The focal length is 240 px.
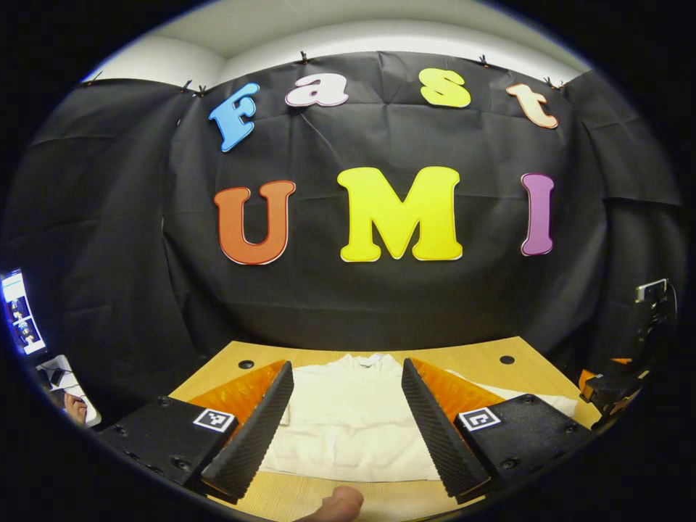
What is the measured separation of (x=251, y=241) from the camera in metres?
0.710

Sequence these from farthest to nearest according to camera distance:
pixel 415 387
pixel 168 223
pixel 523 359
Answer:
pixel 168 223 > pixel 523 359 > pixel 415 387

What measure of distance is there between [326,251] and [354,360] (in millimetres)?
385

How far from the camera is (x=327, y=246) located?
66.3 cm

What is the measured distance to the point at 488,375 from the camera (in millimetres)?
484

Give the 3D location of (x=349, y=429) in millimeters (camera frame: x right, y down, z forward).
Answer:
(1, 375, 342)

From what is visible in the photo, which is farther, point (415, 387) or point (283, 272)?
point (283, 272)

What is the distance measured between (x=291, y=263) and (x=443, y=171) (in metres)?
0.546

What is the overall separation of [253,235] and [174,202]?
398 mm

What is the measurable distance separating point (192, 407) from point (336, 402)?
0.499m

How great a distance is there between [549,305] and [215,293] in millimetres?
1205

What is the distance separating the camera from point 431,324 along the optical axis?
0.661 m

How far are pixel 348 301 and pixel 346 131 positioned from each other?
0.594 metres

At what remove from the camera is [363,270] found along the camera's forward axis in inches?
25.62

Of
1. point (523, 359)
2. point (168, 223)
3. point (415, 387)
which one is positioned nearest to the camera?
point (415, 387)

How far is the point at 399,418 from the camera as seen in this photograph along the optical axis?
359 mm

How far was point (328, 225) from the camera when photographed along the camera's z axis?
0.653 meters

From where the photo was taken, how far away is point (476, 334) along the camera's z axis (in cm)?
64.1

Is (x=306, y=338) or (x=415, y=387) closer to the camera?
(x=415, y=387)

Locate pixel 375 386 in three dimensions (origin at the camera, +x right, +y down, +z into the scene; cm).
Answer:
(6.9, 35.7, 50.3)

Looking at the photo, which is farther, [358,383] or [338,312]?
[338,312]

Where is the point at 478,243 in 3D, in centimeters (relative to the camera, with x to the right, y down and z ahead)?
(37.2, -6.0, 58.5)

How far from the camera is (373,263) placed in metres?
0.644
